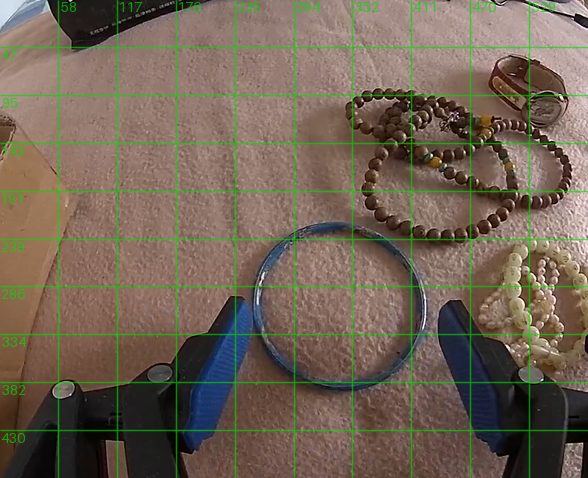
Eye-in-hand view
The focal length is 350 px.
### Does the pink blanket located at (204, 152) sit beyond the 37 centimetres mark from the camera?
No

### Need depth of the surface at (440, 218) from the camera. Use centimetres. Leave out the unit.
15.3

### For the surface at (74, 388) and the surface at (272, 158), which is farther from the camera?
surface at (272, 158)

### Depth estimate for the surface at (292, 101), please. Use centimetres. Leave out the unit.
19.2

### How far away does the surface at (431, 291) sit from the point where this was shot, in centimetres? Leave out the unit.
13.8

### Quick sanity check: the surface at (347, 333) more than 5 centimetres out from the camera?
Yes

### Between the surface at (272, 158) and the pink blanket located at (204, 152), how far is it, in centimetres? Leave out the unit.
3.7

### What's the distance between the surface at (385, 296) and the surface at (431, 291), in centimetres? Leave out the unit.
2.0

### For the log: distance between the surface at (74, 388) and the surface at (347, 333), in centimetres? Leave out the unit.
9.9

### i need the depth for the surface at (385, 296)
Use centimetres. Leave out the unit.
13.8

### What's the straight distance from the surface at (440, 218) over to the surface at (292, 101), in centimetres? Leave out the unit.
10.6

